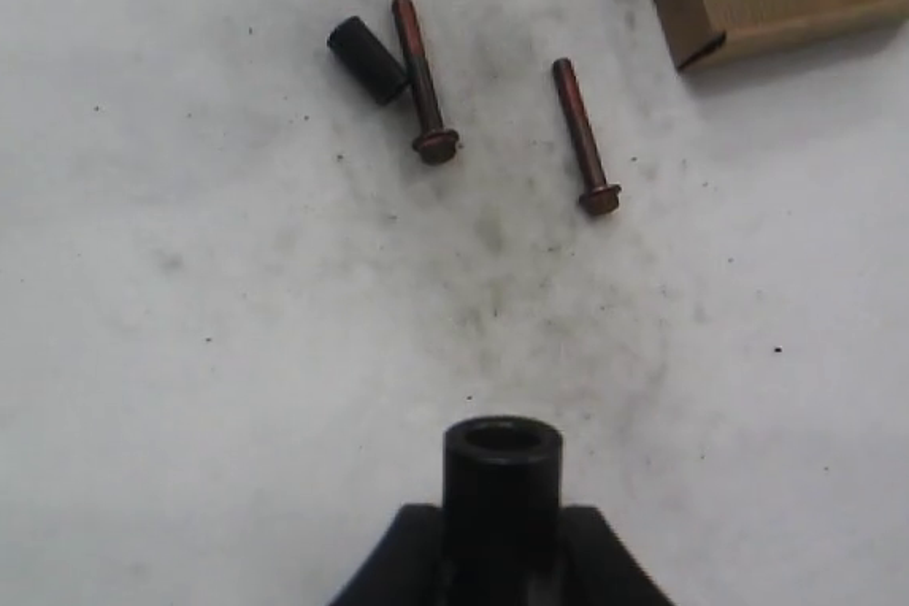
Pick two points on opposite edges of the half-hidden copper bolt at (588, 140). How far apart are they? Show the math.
Actual size: about 6.7 cm
Opposite edges: (575, 73), (604, 213)
Size in pixels = sqrt((604 - 575)^2 + (213 - 73)^2) = 143 px
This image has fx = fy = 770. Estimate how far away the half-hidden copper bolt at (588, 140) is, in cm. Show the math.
Depth = focal length * actual size / size in pixels = 770 * 6.7 / 143 = 36.1 cm
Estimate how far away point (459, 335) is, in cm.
34.0
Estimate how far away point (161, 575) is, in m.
0.300
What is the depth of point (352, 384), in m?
0.325
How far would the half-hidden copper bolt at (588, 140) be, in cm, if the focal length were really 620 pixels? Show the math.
Depth = focal length * actual size / size in pixels = 620 * 6.7 / 143 = 29.0 cm
